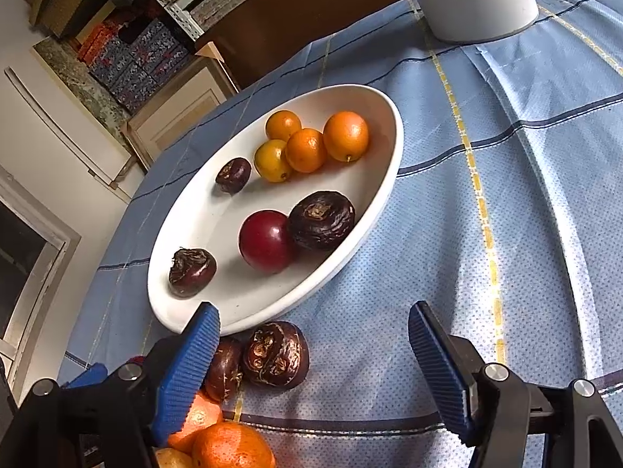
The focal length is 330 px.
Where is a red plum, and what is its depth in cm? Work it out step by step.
Location: (267, 241)
Opposite edges: (256, 212), (275, 273)
Span in pixels = √((275 - 256)² + (273 - 212)²) = 64 px
Real span ≈ 4.1 cm
Depth = focal length × real span / span in pixels = 330 × 4.1 / 64 = 21.1 cm
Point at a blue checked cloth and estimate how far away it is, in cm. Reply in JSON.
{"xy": [580, 179], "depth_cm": 14.0}
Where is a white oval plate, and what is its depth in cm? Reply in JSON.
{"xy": [207, 227], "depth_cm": 33.3}
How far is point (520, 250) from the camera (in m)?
0.14
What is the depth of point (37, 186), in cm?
100.2
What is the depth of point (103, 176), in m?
1.30
